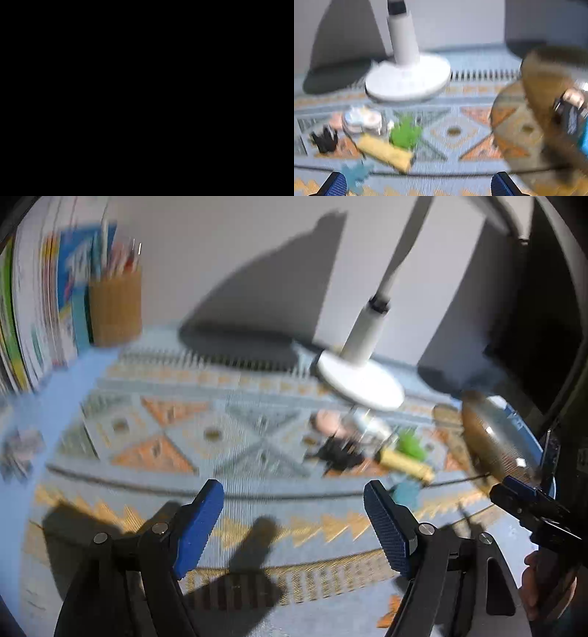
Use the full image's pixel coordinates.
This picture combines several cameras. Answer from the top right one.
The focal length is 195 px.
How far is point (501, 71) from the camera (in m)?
0.332
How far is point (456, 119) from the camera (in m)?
0.259
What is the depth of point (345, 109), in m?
0.322
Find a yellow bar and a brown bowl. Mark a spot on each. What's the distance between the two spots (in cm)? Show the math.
Yellow bar: pixel (385, 152), depth ≈ 21.9 cm
Brown bowl: pixel (541, 143), depth ≈ 20.3 cm
Offset in the image plane ≈ 18.9 cm
Depth offset = 21.9 - 20.3 = 1.6 cm
Straight-line distance = √(offset in the image plane² + depth offset²) = √(18.9² + 1.6²) = 19.0 cm
